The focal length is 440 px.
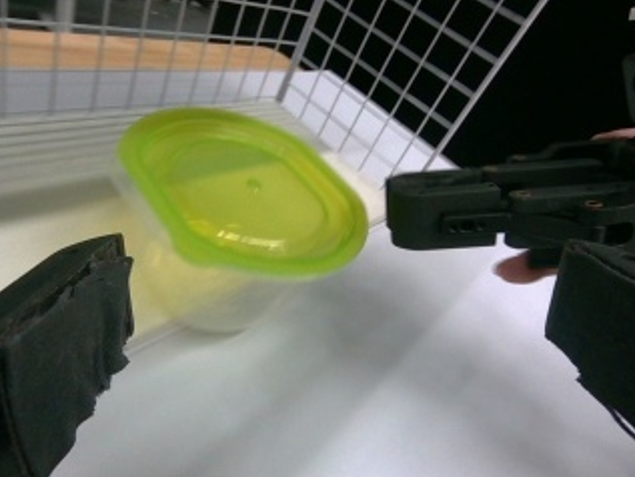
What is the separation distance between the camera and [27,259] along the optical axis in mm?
180

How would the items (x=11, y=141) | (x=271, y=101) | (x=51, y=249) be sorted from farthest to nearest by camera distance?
(x=271, y=101)
(x=11, y=141)
(x=51, y=249)

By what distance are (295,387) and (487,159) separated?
0.518m

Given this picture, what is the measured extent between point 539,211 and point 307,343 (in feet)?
0.434

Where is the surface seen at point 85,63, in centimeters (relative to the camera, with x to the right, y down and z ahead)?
(-18.4, -13.9, 33.4)

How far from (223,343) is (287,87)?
0.277 metres

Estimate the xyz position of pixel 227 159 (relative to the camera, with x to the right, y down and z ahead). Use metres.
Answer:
(-0.042, -0.036, 0.199)

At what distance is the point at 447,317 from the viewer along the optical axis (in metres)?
0.306

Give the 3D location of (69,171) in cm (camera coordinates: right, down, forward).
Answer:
(-13.3, -3.6, 22.6)

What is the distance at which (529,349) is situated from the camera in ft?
1.053

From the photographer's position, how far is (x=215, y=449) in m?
0.173

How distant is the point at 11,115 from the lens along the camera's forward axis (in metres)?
0.236

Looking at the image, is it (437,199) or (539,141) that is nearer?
(437,199)

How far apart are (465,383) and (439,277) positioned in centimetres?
9.2

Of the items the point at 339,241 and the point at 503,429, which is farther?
the point at 503,429

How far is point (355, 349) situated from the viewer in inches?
9.71

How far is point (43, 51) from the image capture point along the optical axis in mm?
319

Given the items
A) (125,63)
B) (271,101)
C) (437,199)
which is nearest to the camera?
(437,199)

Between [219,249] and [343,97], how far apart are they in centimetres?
39.1

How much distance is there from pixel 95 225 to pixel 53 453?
0.540 ft

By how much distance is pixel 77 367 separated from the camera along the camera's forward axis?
0.069 meters

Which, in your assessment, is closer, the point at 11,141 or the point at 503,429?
the point at 11,141

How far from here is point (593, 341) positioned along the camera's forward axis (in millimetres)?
81
